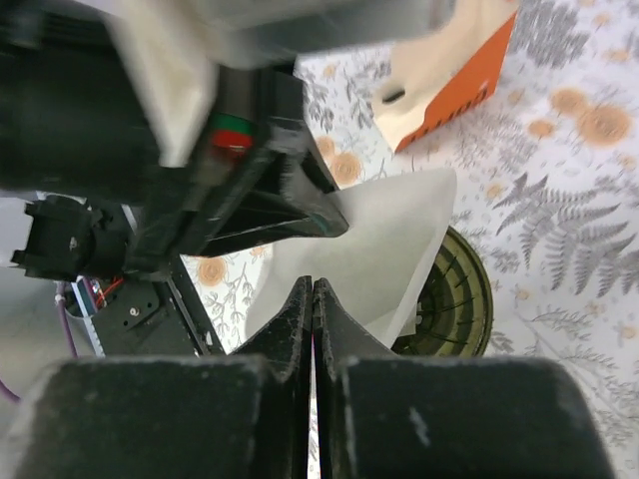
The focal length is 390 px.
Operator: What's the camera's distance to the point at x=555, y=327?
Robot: about 14.2 in
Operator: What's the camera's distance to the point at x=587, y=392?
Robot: about 13.5 in
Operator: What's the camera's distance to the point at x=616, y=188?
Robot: about 14.6 in
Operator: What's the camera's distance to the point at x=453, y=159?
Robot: about 16.6 in
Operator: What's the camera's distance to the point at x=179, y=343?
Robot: about 18.4 in
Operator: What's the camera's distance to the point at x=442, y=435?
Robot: about 1.2 in
